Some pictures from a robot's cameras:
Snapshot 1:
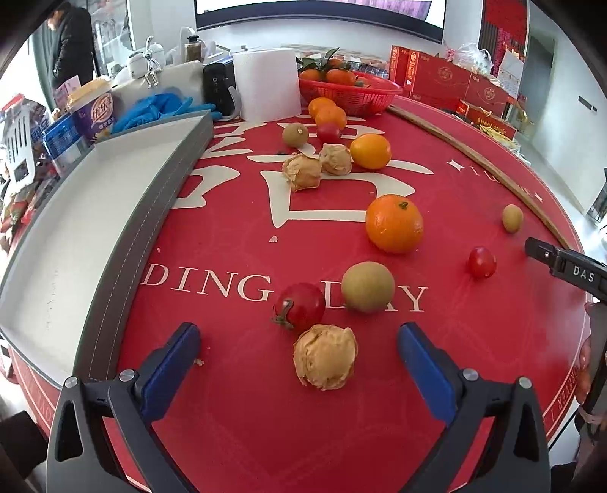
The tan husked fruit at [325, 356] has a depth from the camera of 0.086 m.
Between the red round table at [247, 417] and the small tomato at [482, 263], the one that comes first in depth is the red round table.
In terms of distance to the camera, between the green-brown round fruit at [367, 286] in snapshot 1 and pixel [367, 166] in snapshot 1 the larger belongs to pixel [367, 166] in snapshot 1.
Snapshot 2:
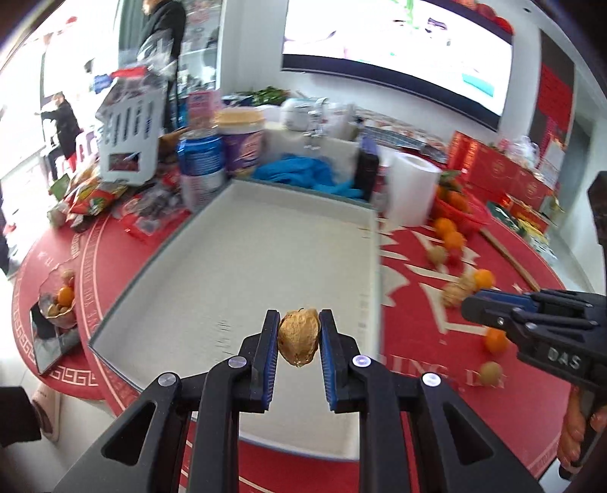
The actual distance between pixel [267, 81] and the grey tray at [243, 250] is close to 2.007 m.
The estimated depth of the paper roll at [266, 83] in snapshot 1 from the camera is 0.220 m.
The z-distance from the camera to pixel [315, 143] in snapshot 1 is 0.223 m.
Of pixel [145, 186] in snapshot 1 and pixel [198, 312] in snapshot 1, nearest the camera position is pixel [198, 312] in snapshot 1.
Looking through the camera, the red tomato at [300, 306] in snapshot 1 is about 0.103 m away.
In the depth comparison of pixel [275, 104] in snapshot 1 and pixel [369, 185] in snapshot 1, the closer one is pixel [369, 185] in snapshot 1.
